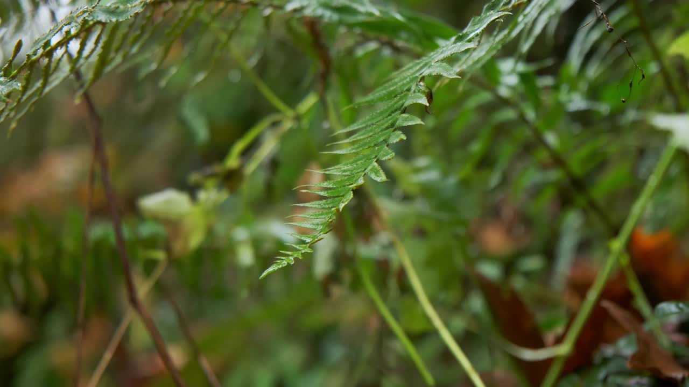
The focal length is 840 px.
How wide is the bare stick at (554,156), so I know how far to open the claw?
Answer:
6 mm.
